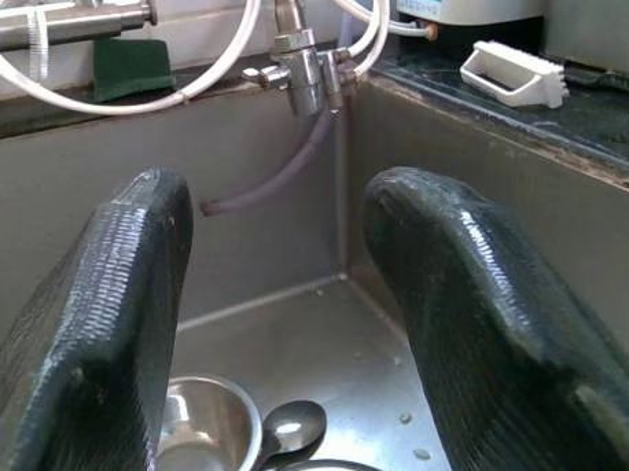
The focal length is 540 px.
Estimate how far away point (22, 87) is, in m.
0.374
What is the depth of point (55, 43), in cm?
40.1
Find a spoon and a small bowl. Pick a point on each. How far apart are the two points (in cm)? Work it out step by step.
Spoon: at (294, 424), depth ≈ 39.9 cm
Small bowl: at (212, 431), depth ≈ 38.5 cm
Offset across the image ≈ 6.0 cm
Depth offset = 39.9 - 38.5 = 1.4 cm
Straight-line distance = sqrt(offset across the image^2 + depth offset^2) = sqrt(6.0^2 + 1.4^2) = 6.2 cm
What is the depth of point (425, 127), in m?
0.379
